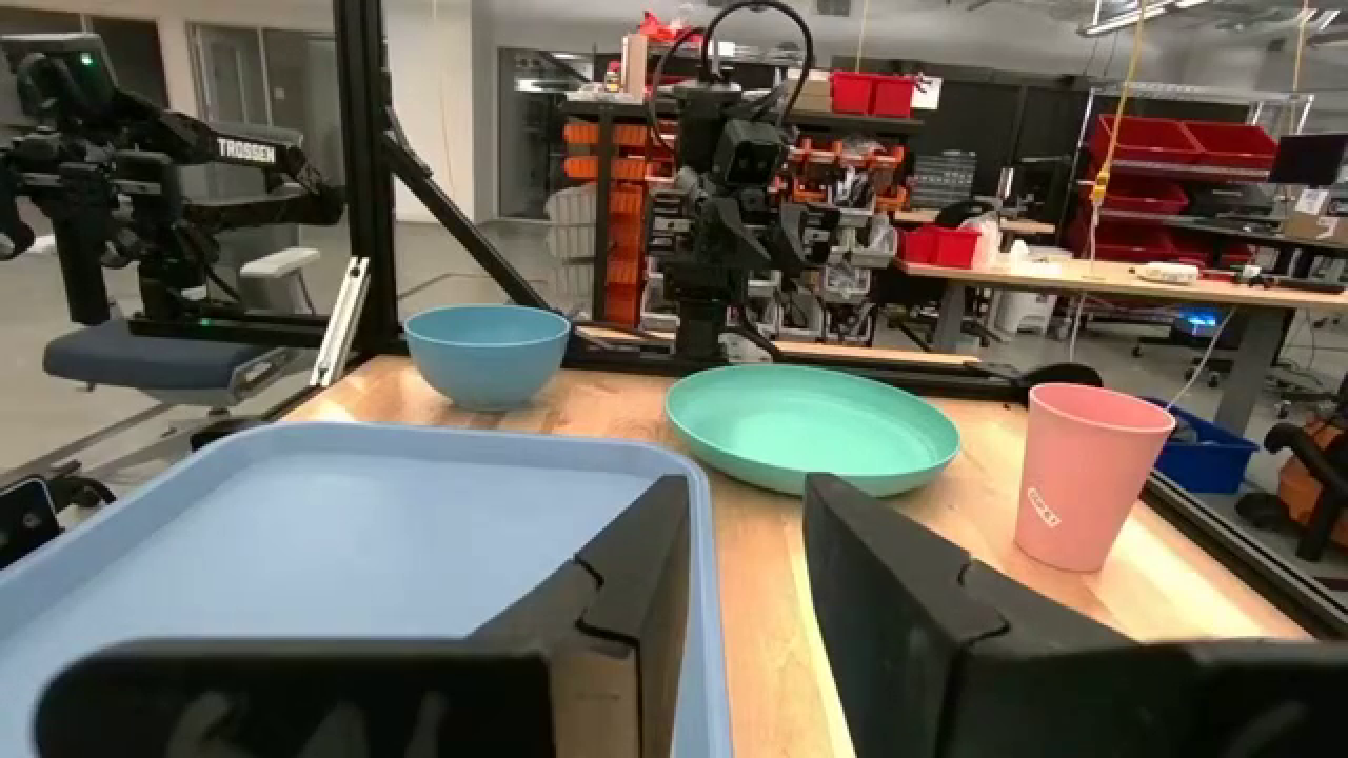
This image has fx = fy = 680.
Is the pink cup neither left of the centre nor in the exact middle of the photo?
Yes.
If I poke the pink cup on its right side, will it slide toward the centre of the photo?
Yes.
